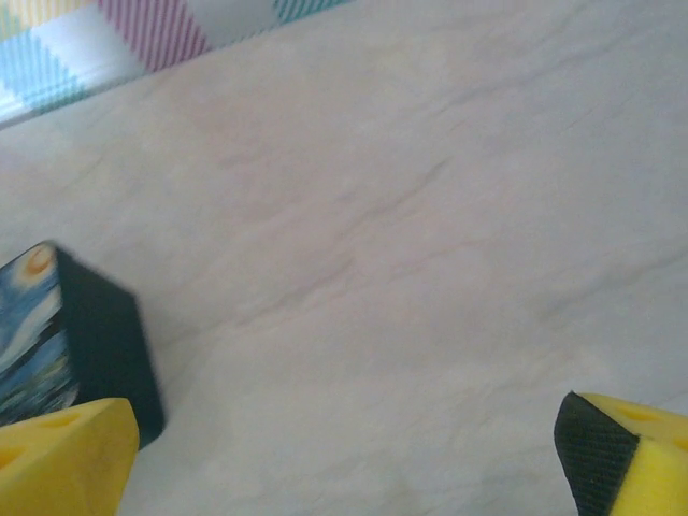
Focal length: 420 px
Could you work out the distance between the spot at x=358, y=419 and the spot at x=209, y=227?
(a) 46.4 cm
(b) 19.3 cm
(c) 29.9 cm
(b)
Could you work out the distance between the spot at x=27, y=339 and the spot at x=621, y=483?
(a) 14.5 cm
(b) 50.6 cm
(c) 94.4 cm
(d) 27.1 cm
(d)
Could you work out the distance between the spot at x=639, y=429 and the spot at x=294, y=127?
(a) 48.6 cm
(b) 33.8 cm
(b)
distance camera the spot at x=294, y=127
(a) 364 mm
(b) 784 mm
(a)
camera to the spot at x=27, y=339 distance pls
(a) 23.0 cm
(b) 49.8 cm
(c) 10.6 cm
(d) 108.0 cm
(a)
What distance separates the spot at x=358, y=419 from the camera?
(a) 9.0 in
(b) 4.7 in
(a)
